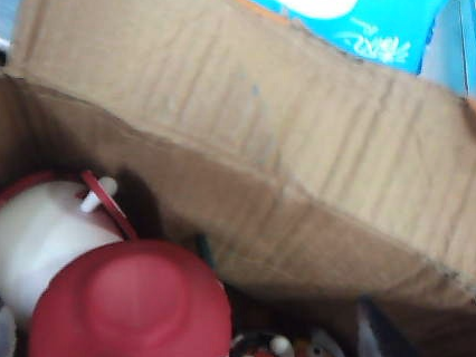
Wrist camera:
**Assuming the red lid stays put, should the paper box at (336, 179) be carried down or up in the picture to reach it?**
down

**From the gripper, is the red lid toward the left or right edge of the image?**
left

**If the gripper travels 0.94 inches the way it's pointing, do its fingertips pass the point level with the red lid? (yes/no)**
No.

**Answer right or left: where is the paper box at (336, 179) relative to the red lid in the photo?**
right

